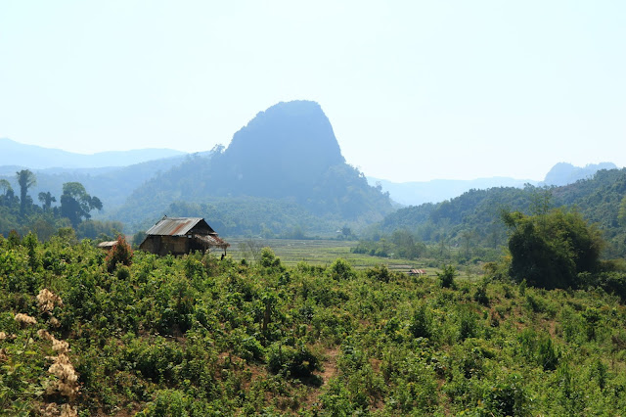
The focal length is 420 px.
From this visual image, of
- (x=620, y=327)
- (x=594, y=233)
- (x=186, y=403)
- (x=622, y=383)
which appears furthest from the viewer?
(x=594, y=233)

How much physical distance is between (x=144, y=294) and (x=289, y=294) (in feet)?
25.3

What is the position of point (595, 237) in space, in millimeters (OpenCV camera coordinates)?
(27091, 2770, 40719)

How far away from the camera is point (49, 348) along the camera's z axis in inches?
391

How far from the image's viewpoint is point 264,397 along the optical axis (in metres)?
11.1

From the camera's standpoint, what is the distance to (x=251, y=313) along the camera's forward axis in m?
16.5

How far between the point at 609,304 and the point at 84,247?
112ft

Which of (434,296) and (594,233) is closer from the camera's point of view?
(434,296)

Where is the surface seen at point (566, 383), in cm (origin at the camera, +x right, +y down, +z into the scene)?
(763, 525, 1276)

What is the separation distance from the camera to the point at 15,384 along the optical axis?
8102 mm

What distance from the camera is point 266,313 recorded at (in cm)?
1548

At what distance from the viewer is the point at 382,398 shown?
12008 millimetres

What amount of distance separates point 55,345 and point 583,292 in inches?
1450

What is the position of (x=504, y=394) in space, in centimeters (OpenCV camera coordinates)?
(460, 448, 1020)

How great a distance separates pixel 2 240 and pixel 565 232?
4335 cm

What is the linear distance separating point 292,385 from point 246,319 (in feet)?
13.4

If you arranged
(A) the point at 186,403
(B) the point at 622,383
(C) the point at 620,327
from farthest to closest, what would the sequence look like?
1. (C) the point at 620,327
2. (B) the point at 622,383
3. (A) the point at 186,403

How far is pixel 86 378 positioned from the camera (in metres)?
9.52

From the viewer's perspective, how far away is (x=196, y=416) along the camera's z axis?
9.28 m

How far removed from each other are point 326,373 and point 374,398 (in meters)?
2.12

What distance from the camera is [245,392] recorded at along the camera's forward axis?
11148 mm

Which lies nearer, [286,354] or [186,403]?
[186,403]

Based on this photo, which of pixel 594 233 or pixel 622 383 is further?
pixel 594 233
